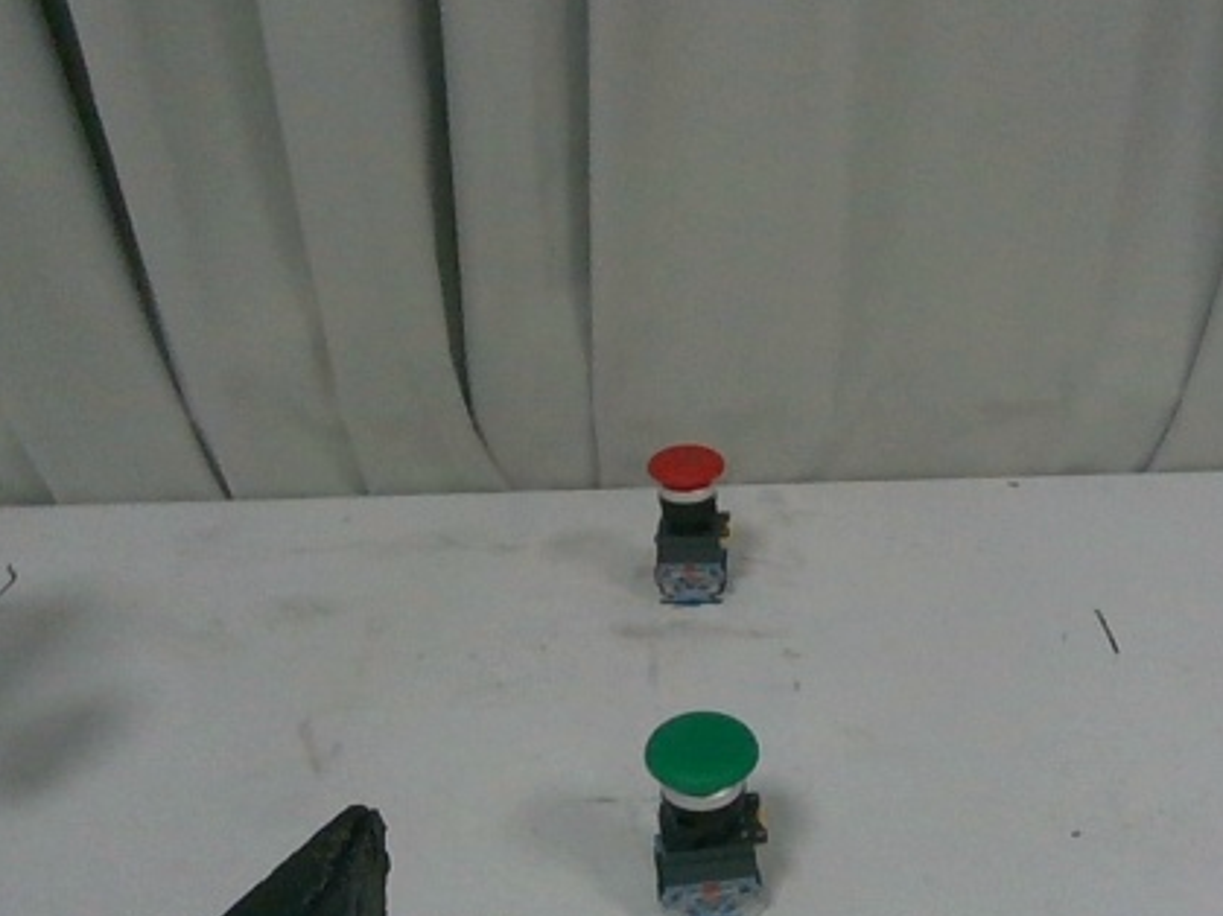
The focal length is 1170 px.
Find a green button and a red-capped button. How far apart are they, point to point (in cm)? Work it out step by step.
Green button: at (699, 754), depth ≈ 39.3 cm
Red-capped button: at (684, 465), depth ≈ 58.4 cm
Difference across the image ≈ 11.2 cm
Depth difference = 58.4 - 39.3 = 19.1 cm
Straight-line distance = sqrt(difference across the image^2 + depth difference^2) = sqrt(11.2^2 + 19.1^2) = 22.1 cm
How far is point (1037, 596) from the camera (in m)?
0.606
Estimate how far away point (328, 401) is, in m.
0.674
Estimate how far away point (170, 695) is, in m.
0.555
